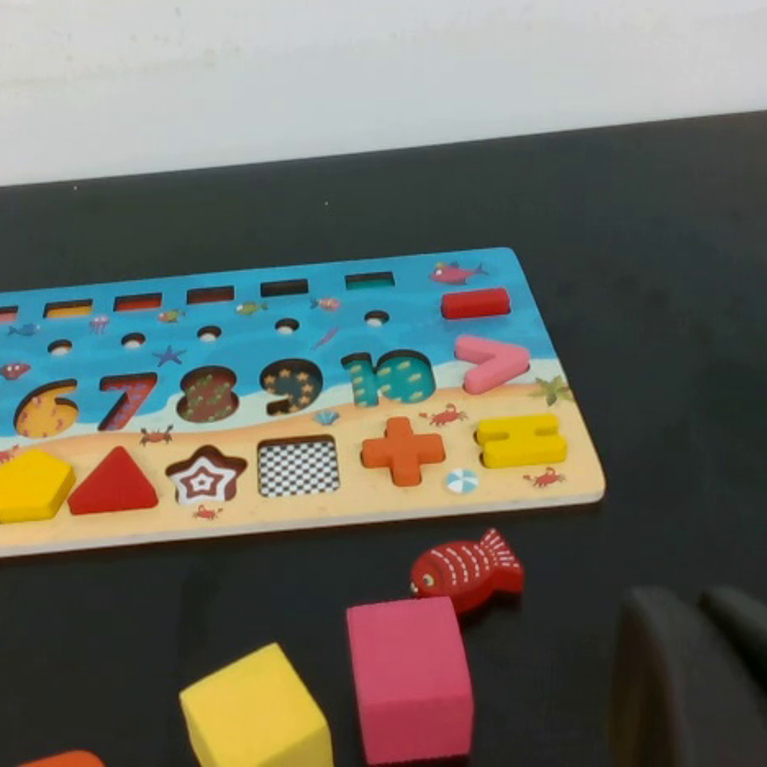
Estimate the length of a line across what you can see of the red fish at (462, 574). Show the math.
Actual span ≈ 4.4 cm
Endpoints: (415, 592), (513, 556)
Apparent span = sqrt((513 - 415)^2 + (592 - 556)^2) = 104 px
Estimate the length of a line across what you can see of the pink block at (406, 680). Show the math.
Actual span ≈ 3.8 cm
Endpoints: (357, 687), (469, 673)
Apparent span = sqrt((469 - 357)^2 + (687 - 673)^2) = 113 px
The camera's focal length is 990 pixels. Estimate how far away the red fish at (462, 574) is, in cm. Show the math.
Depth = focal length * actual span / apparent span = 990 * 4.4 / 104 = 41.9 cm
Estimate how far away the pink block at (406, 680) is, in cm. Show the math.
Depth = focal length * actual span / apparent span = 990 * 3.8 / 113 = 33.3 cm
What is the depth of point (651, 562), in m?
0.413
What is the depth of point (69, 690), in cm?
38.4
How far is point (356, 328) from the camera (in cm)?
53.1
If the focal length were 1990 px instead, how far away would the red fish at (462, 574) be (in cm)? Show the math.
Depth = focal length * actual span / apparent span = 1990 * 4.4 / 104 = 84.2 cm
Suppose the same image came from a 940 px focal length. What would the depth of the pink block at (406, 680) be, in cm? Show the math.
Depth = focal length * actual span / apparent span = 940 * 3.8 / 113 = 31.6 cm
